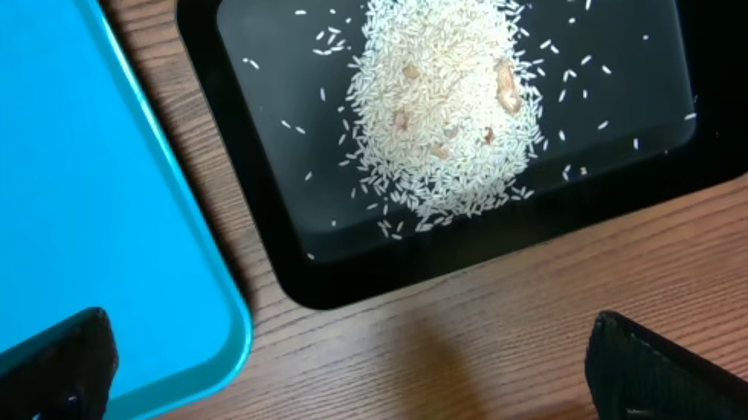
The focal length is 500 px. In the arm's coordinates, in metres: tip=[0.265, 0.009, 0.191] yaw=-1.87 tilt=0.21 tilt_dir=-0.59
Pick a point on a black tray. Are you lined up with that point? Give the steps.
Black tray: at (683, 103)
Where the gripper would land: (328, 140)
Offset right in the picture: about 0.208 m
Offset up in the picture: about 0.022 m
Picture right, in the arm's axes = (cos(yaw), sin(yaw)) = (cos(-1.87), sin(-1.87)) = (-0.295, -0.956)
Picture up, in the arm's axes = (-sin(yaw), cos(yaw)) = (0.956, -0.295)
Move = offset right * picture right + offset up * picture up = 0.208 * (-0.295, -0.956) + 0.022 * (0.956, -0.295) = (-0.040, -0.205) m
Goal = tip + move = (0.265, 0.009) + (-0.040, -0.205) = (0.225, -0.196) m
Distance to move = sqrt((-0.040)^2 + (-0.205)^2) = 0.209 m
Lined up (within 0.02 m)? 0.209 >= 0.02, so no
